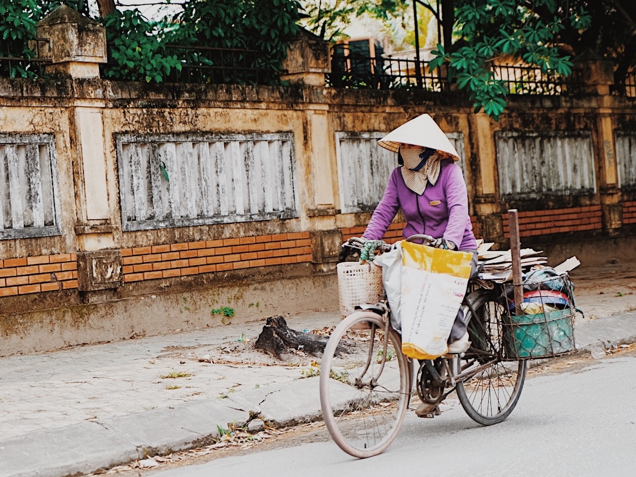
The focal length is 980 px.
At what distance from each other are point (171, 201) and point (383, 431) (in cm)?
551

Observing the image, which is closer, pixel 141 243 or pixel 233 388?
pixel 233 388

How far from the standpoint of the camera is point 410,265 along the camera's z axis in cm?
565

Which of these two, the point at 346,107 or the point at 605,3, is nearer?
the point at 346,107

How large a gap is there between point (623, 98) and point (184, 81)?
8533 mm

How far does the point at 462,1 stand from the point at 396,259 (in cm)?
814

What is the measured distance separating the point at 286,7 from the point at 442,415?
643cm

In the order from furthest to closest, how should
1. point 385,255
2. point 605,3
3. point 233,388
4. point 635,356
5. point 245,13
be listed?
point 605,3 > point 245,13 > point 635,356 > point 233,388 > point 385,255

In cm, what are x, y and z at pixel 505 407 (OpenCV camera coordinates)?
(123, 111, 649)

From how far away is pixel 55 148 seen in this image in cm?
972

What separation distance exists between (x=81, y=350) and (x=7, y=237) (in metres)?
1.30

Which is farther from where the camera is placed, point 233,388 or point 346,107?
point 346,107

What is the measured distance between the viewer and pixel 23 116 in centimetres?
950

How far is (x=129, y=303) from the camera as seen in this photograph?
10.2 m

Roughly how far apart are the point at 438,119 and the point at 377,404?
26.5 feet

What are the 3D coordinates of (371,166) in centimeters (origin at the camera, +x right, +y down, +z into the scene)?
(69, -93, 1267)

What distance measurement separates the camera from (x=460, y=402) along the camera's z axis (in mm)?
6471

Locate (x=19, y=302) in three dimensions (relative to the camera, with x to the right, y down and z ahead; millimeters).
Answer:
(-2892, 623, 9432)

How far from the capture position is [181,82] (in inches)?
427

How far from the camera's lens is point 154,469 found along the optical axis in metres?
5.93

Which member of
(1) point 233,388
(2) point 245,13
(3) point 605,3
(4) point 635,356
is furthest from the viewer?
(3) point 605,3

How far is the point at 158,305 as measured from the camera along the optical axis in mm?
10480

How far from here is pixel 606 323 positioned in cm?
1000
